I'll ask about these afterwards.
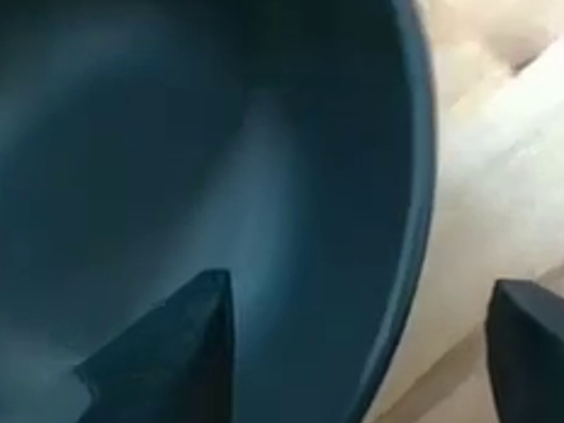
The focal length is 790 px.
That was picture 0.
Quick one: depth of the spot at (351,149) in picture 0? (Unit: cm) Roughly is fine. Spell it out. Fifteen centimetres.
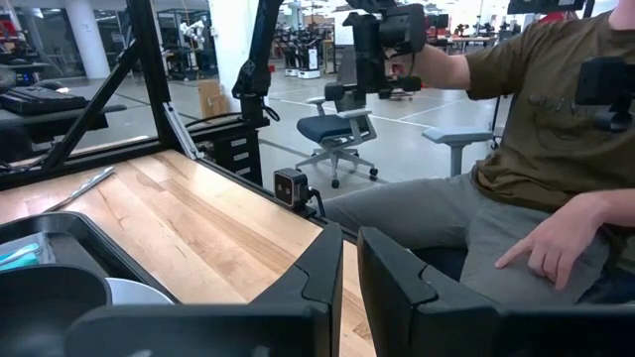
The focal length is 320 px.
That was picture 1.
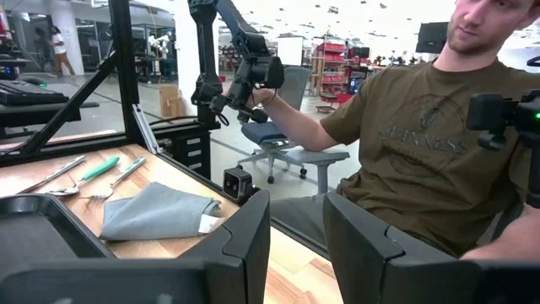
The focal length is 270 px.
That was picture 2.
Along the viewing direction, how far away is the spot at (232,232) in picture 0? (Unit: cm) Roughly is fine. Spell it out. Eighteen centimetres.
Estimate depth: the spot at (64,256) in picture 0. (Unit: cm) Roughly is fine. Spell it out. Nineteen centimetres.
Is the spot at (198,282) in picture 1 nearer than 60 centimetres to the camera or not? Yes.
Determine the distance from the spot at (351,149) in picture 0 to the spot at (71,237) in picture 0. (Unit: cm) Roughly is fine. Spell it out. Seven centimetres.
